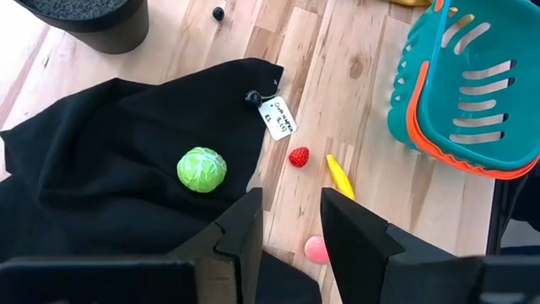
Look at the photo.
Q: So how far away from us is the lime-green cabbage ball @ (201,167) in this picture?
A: 28.5 cm.
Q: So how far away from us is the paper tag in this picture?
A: 35.1 cm.
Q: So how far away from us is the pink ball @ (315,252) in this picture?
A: 32.4 cm.
